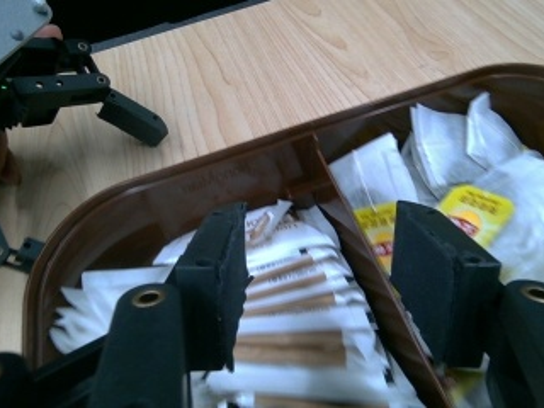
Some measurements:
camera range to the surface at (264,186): 7.3 in
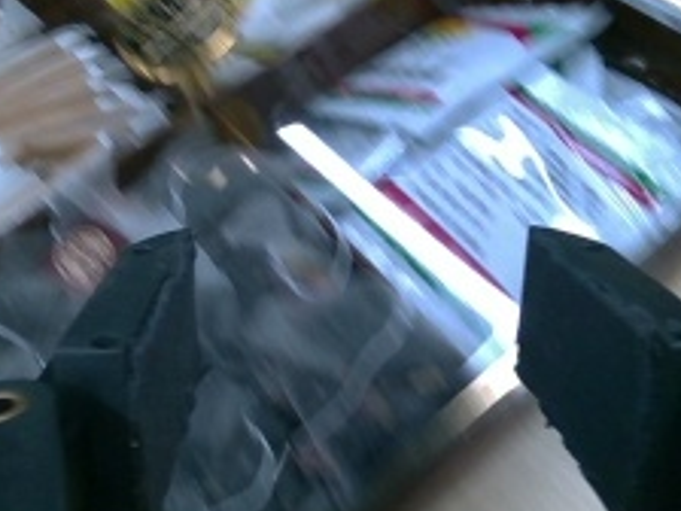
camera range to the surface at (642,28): 8.1 in
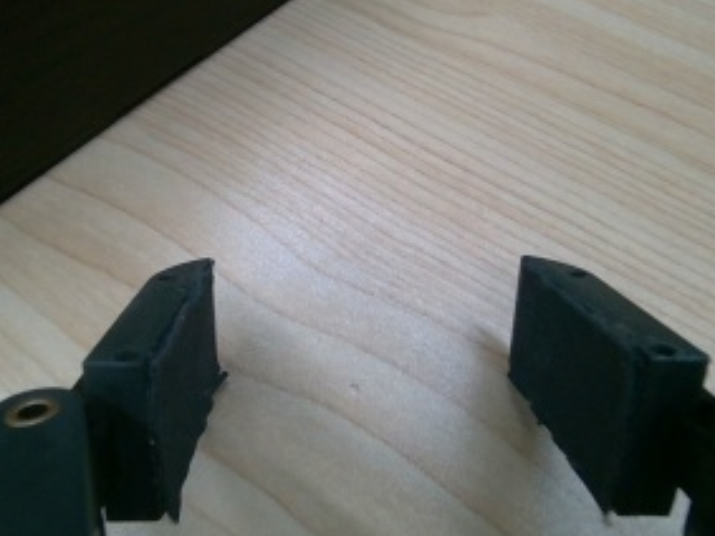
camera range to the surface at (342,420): 4.0 in
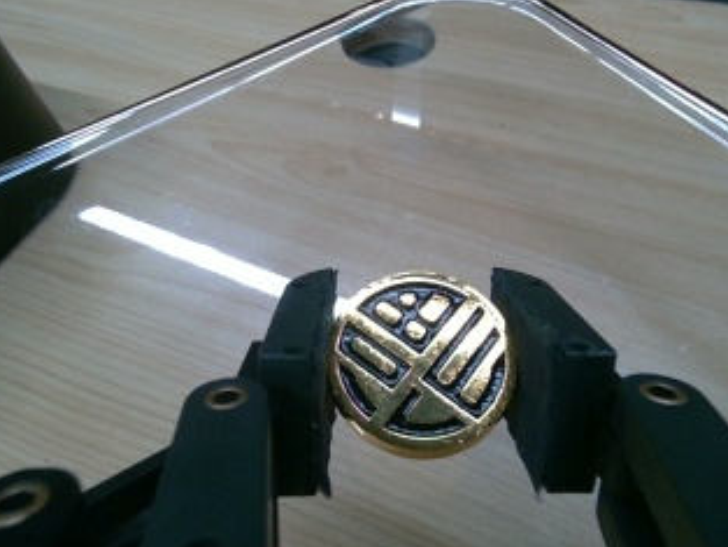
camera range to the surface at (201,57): 10.7 in
